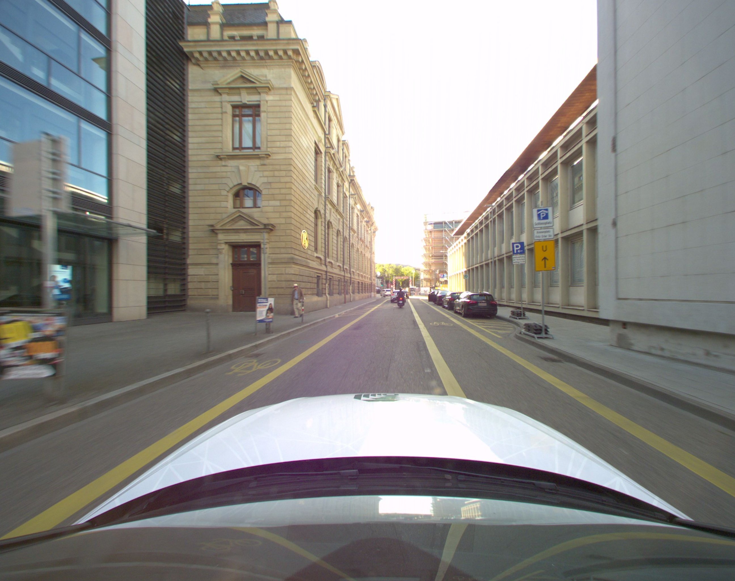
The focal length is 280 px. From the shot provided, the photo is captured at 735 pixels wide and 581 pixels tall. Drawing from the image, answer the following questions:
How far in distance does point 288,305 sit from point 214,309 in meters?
4.29

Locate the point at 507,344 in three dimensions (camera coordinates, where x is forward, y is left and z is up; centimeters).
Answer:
(784, -383, -156)

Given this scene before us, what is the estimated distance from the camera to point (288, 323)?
1175 centimetres

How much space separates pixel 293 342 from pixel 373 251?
170 feet

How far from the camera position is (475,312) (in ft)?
47.6

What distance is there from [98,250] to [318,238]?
25872 millimetres

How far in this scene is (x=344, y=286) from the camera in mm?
29703

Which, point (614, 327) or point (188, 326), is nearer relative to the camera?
point (614, 327)

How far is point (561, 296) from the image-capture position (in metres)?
13.8

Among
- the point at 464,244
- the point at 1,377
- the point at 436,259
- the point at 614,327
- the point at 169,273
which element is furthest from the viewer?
the point at 436,259

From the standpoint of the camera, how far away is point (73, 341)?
3791 millimetres

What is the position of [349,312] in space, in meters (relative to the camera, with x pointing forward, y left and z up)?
(19.82, 1.69, -1.66)

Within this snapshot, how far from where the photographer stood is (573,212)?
43.7 feet

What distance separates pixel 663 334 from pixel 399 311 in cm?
1420

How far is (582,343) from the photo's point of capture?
7.33 m

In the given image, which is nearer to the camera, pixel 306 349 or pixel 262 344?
pixel 306 349

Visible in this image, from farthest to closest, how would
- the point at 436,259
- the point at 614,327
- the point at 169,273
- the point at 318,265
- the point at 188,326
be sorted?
the point at 436,259
the point at 318,265
the point at 169,273
the point at 188,326
the point at 614,327

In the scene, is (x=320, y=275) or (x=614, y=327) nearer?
(x=614, y=327)

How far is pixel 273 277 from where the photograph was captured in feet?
51.9

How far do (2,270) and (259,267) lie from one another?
24.5 meters

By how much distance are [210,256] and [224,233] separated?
1544 millimetres

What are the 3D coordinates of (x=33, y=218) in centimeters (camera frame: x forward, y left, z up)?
(863, 1063, 219)

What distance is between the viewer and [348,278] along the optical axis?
32758 mm
